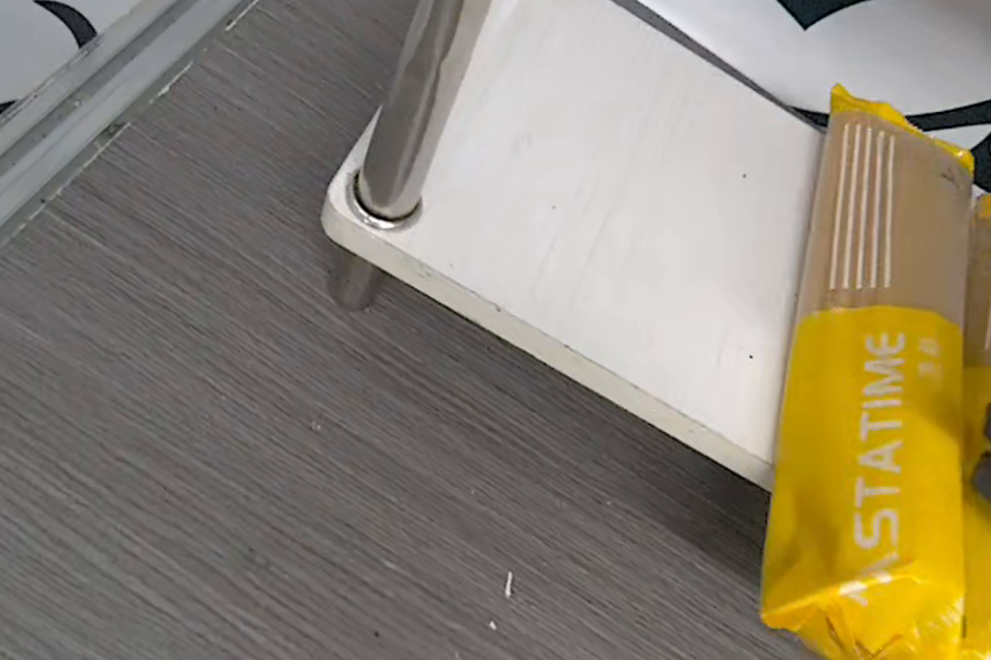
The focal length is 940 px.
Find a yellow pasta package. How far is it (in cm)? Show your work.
Position in the image: (865, 516)
Edge pixels: (785, 393), (960, 408)
Span in pixels = sqrt((960 - 785)^2 + (408 - 393)^2) = 176 px
Real span ≈ 6.7 cm
Distance from the camera = focal length * real span / span in pixels = 940 * 6.7 / 176 = 35.8 cm
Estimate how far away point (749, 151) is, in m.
0.467
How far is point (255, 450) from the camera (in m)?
0.379
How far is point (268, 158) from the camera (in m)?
0.446
